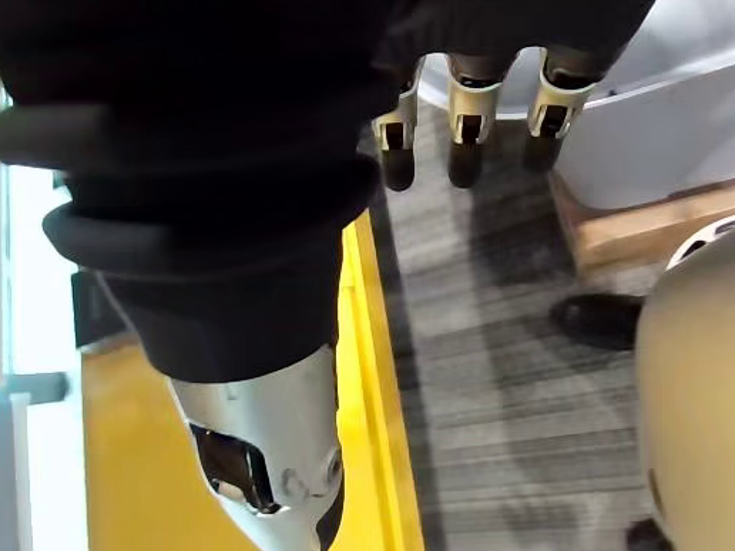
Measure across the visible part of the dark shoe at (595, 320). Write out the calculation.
True size ≈ 6.7 cm
Opposite edges: (594, 346), (598, 294)
Apparent size = √((598 − 594)² + (346 − 294)²) = 52 px
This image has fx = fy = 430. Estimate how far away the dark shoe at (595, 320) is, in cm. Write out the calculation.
Distance from the camera = focal length × true size ÷ apparent size = 430 × 6.7 ÷ 52 = 55.4 cm
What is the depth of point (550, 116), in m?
0.14
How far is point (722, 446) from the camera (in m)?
0.09
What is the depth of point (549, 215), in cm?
60.1
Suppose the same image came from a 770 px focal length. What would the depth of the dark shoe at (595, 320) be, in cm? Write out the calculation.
Distance from the camera = focal length × true size ÷ apparent size = 770 × 6.7 ÷ 52 = 99.2 cm
